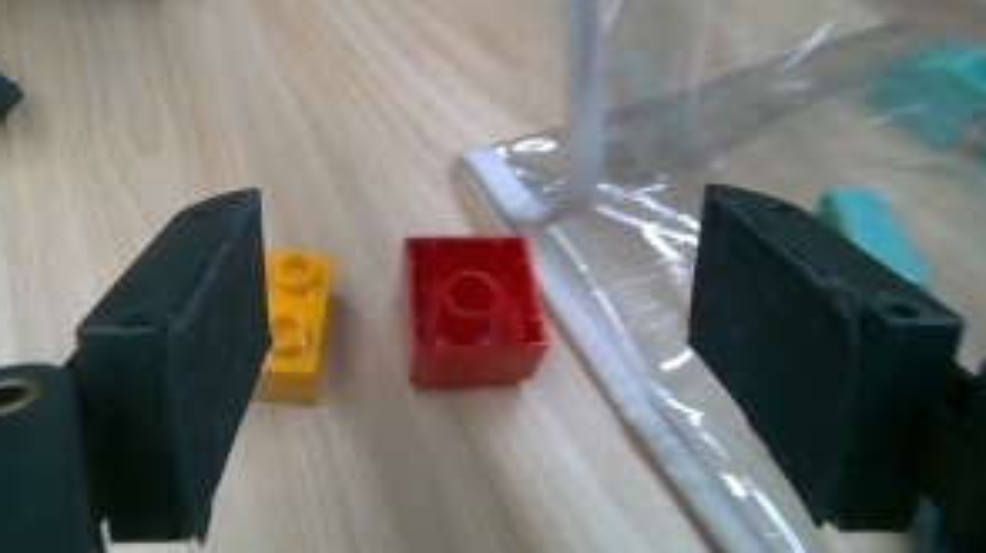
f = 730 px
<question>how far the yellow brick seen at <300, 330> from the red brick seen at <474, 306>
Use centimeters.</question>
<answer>Around 4.3 cm.</answer>
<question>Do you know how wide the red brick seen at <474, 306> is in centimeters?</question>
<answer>Looks like 3.1 cm.</answer>
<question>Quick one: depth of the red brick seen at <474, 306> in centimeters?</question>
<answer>That's 18.0 cm.</answer>
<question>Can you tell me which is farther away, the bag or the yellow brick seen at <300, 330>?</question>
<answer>Probably the bag.</answer>
